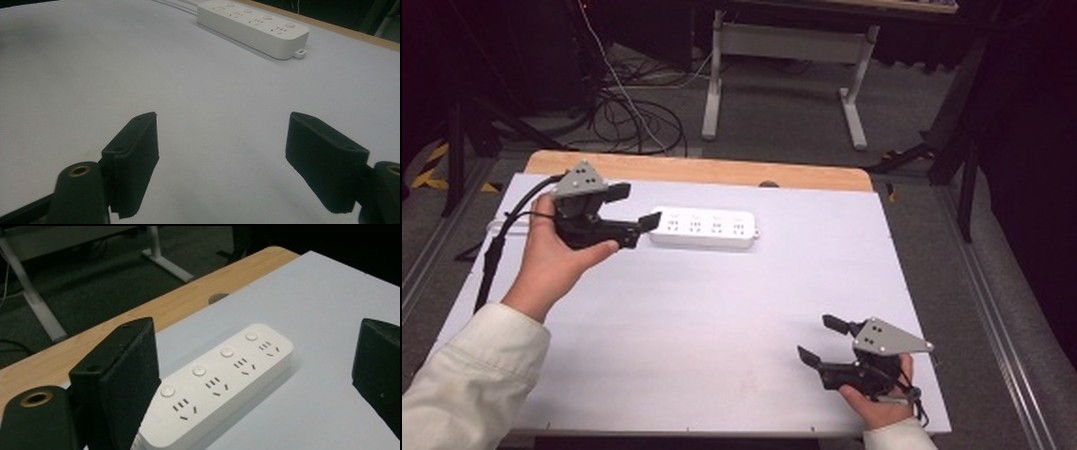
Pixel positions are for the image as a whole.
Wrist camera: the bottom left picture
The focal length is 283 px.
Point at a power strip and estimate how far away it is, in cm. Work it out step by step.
Location: (220, 387)
Endpoints: (191, 362), (232, 412)
Size in the image = √((232 − 191)² + (412 − 362)²) = 65 px
Real size ≈ 7.3 cm
Depth = focal length × real size / size in the image = 283 × 7.3 / 65 = 31.8 cm
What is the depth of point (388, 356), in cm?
9.1
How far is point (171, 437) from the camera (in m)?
0.257
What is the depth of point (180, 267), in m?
1.911
